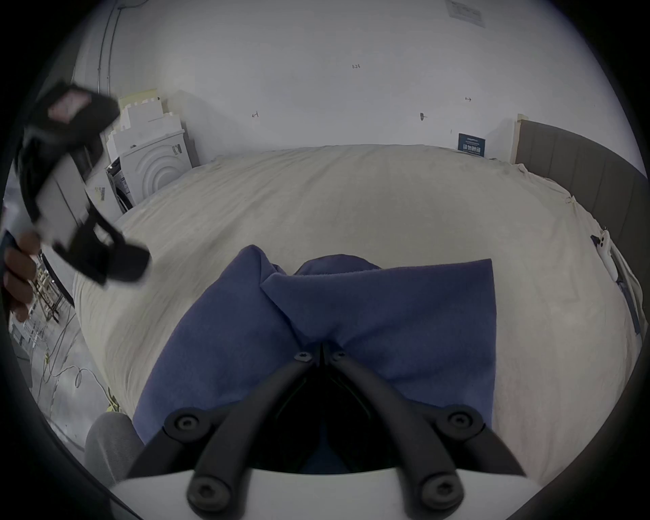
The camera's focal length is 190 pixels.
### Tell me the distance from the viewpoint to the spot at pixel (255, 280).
6.1 inches

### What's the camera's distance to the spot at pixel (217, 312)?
5.2 inches

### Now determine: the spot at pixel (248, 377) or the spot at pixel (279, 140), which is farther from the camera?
The spot at pixel (279, 140)

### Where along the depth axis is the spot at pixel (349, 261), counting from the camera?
7.4 inches

